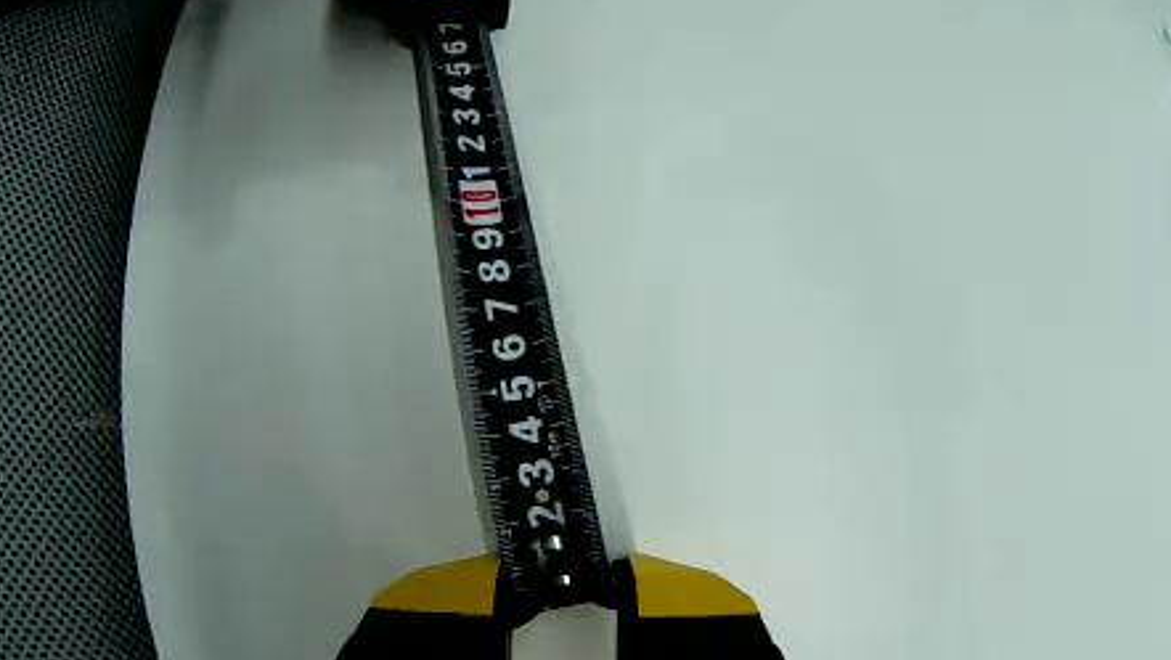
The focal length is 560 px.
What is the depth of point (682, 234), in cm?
15.5
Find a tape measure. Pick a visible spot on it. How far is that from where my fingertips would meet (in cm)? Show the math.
Where the fingertips would meet: at (582, 533), depth: about 12.5 cm
Tape measure: at (520, 420), depth: about 11.7 cm
Ahead = object depth - fingertip depth = 11.7 - 12.5 = -0.8 cm
Right of the fingertips: about -1.4 cm
Down from the fingertips: about -3.1 cm
Total distance = sqrt(ahead^2 + right^2 + down^2) = sqrt((-0.8)^2 + (-1.4)^2 + (-3.1)^2) = 3.5 cm
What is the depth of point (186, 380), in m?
0.14
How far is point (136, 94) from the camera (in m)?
0.19
